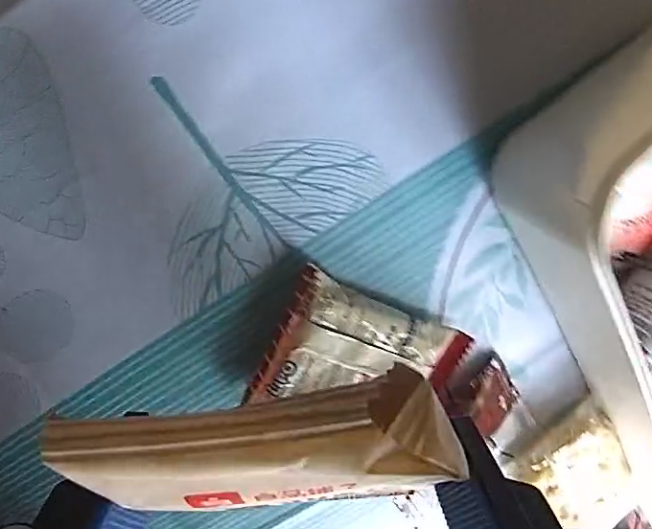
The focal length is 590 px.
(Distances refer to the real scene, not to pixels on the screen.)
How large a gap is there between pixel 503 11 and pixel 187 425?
0.649ft

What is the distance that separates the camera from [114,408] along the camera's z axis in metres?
0.220

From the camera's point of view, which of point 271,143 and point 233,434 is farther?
point 271,143

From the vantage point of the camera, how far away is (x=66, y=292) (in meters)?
0.201

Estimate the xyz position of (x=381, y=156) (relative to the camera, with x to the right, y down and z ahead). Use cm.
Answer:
(2.0, -4.0, 21.5)

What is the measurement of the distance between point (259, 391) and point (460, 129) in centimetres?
12.8

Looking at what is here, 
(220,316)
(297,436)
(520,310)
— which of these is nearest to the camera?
(297,436)

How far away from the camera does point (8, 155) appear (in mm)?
180

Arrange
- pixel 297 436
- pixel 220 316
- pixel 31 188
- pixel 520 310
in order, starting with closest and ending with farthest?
pixel 297 436 → pixel 31 188 → pixel 220 316 → pixel 520 310

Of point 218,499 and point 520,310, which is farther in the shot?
point 520,310

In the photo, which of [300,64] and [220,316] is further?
[220,316]

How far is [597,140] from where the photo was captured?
0.585 ft

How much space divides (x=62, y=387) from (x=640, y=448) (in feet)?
0.803

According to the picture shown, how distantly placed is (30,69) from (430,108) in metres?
0.143

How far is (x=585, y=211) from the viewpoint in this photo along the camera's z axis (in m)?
0.163

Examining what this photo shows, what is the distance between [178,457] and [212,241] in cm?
13.9

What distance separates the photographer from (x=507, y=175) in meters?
0.216

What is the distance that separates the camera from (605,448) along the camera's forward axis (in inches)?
10.64

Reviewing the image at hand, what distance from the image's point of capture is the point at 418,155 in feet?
0.715

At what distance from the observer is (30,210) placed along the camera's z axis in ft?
0.617

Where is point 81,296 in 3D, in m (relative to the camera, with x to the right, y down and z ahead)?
(-0.089, 0.011, 0.203)

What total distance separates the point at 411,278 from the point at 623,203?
0.089m

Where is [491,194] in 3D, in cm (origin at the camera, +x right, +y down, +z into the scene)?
(6.7, -2.8, 23.1)
